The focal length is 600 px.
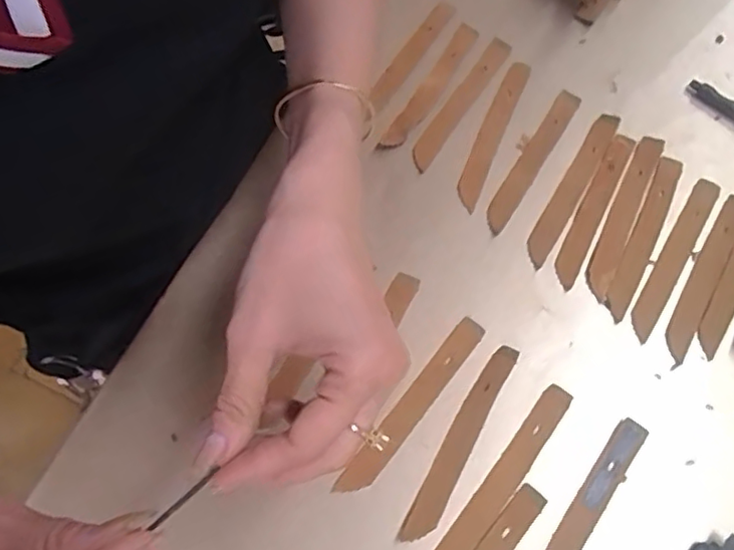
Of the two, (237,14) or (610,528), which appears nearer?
(237,14)

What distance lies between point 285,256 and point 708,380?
27.0 cm

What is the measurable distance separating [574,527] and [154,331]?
280 mm

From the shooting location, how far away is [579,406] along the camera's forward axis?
0.35 metres

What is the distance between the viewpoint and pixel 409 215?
16.14 inches

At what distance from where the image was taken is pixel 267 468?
236 millimetres

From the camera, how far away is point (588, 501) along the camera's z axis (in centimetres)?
33.5

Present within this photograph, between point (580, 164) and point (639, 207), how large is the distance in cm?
5.0

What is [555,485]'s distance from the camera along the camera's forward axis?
13.37 inches

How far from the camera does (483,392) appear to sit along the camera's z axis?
362mm

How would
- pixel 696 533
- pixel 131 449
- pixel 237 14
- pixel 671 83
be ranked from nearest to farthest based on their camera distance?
pixel 237 14 → pixel 696 533 → pixel 131 449 → pixel 671 83

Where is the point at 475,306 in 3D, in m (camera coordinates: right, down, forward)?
(0.070, 0.020, 0.380)

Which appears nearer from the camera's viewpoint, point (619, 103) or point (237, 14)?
point (237, 14)

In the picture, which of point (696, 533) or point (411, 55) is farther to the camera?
point (411, 55)

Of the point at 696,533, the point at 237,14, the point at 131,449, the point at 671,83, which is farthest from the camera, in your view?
the point at 671,83

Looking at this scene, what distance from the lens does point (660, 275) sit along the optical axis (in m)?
0.37

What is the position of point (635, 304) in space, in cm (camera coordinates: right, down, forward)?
(17.1, 1.9, 36.9)

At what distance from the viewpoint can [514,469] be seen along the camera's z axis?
346mm

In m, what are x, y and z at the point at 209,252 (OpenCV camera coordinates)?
(-0.101, -0.015, 0.409)

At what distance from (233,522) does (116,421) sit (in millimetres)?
93

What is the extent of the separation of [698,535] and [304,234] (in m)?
0.28

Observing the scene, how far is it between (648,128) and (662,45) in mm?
76

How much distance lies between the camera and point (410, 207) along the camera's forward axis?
1.351 ft
